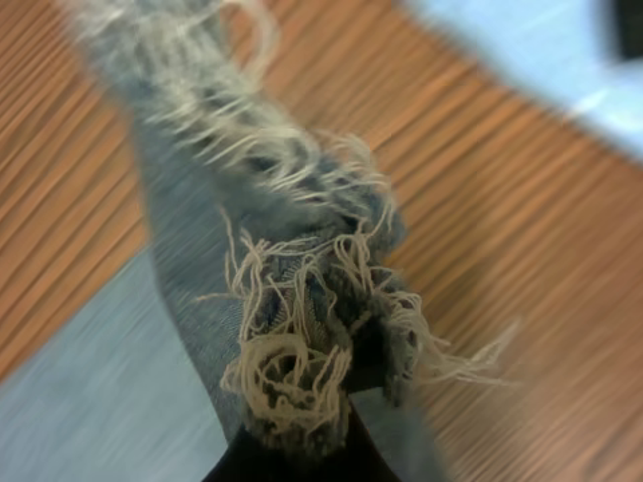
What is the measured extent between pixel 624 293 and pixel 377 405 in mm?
117

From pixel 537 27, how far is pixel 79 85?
20.6 cm

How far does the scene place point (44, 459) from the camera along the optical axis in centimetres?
19.4

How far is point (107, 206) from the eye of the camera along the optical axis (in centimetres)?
19.5

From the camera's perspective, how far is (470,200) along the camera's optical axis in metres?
0.19

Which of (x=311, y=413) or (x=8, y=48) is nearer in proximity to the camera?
(x=311, y=413)

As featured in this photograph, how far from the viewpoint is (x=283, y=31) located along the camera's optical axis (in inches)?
7.67

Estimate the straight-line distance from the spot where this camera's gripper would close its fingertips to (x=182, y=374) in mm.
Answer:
117

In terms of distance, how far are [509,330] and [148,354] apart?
0.529 ft

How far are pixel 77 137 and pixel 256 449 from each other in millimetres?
187

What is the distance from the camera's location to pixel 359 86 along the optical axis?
0.19 m

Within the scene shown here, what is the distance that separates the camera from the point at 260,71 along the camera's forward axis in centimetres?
19.5

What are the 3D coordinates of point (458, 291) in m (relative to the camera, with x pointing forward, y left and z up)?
(0.193, -0.060, -0.022)

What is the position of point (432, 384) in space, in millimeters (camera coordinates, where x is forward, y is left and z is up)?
(193, -48, -63)

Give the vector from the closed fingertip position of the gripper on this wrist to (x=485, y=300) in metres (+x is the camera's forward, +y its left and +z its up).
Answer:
(0.098, -0.076, 0.008)

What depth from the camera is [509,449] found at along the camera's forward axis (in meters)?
0.19

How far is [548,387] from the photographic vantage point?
0.630 ft

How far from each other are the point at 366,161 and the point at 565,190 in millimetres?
87

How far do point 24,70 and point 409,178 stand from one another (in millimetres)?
186

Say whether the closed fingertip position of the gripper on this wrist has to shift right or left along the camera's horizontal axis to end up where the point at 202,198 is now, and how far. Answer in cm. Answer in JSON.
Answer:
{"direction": "left", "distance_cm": 4.7}

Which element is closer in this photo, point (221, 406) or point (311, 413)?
point (311, 413)

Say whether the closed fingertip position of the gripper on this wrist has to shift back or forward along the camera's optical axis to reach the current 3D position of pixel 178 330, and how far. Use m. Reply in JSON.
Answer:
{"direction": "forward", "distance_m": 0.098}

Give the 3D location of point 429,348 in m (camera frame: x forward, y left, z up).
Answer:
(0.193, -0.047, -0.047)

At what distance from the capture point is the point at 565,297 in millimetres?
192
